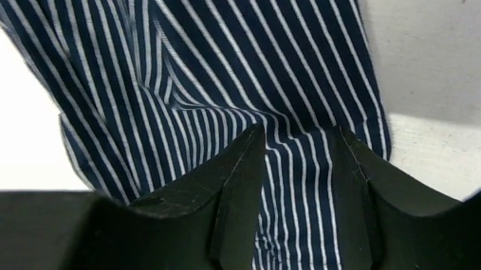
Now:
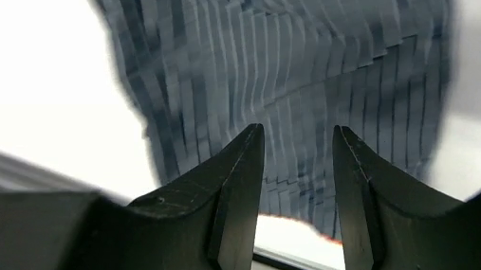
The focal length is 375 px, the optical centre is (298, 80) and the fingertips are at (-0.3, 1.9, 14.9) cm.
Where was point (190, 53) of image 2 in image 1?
[140, 133]
